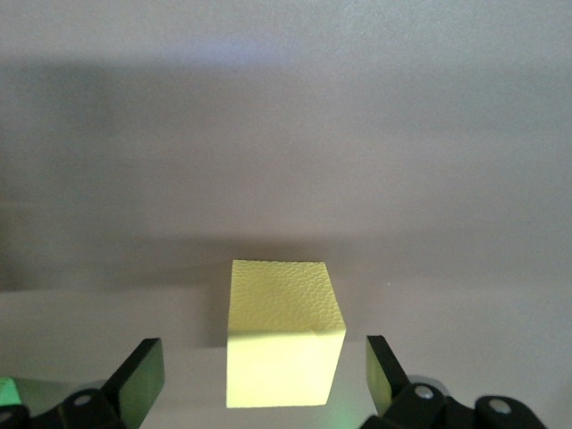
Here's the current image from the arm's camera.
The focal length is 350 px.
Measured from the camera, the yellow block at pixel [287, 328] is 17.2 cm away.
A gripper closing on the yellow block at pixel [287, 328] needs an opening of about 5.7 cm.
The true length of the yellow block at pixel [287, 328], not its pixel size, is 8.2 cm.
